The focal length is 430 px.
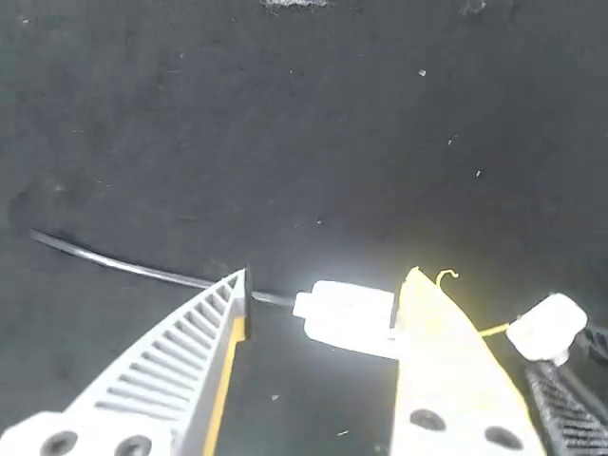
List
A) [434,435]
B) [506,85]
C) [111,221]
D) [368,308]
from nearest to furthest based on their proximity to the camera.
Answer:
[434,435], [368,308], [111,221], [506,85]

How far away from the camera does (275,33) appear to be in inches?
9.42

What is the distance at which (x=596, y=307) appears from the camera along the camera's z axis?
23.4 cm

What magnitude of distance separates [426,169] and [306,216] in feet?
0.233

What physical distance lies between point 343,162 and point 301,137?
26 millimetres

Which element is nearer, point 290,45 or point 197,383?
point 197,383

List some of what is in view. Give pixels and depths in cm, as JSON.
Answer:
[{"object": "socket", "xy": [346, 313], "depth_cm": 20.0}]

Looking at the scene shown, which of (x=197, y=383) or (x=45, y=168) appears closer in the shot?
(x=197, y=383)

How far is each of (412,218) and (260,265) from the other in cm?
8.5

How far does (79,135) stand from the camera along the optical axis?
0.224 metres

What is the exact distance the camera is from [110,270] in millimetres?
217

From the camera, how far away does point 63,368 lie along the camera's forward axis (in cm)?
21.1

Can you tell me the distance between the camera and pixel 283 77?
0.237 metres

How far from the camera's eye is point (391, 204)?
23.3 cm

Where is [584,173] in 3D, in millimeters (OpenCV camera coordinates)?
(163, -27, 243)

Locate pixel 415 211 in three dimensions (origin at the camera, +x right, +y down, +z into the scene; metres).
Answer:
(0.066, -0.005, 0.233)

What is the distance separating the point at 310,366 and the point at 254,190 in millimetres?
95

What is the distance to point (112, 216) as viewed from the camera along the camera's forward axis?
8.69 inches
